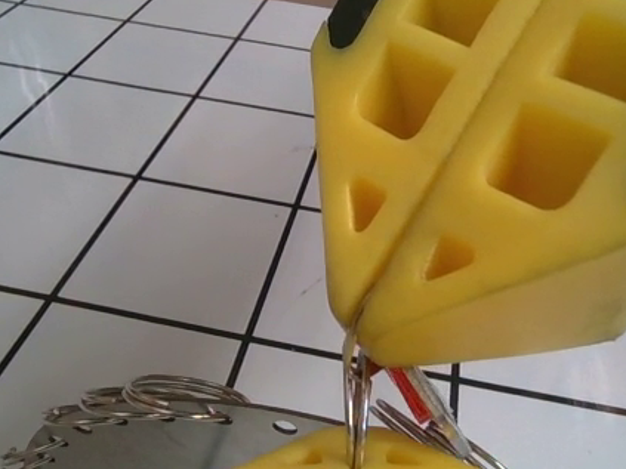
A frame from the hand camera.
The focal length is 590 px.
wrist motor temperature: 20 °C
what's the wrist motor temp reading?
It's reading 20 °C.

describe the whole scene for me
Two yellow gripper fingers with cut-out holes come in from the upper right, with their tips together at some thin metal wire or rings and a small clear and red item. Below them is a grey metal plate with holes and wire loops along its edge. The surface behind is white tiles with black grout lines.

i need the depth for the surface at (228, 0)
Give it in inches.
Approximately 22.3 in.

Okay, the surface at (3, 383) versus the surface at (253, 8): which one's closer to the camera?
The surface at (3, 383).

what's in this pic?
A yellow gripper holding thin metal wire or rings above a grey metal disc with wire loops on its rim, over a white tiled surface.

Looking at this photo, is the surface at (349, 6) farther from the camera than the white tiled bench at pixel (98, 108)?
No.

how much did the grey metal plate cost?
Can't tell the price from a photo.

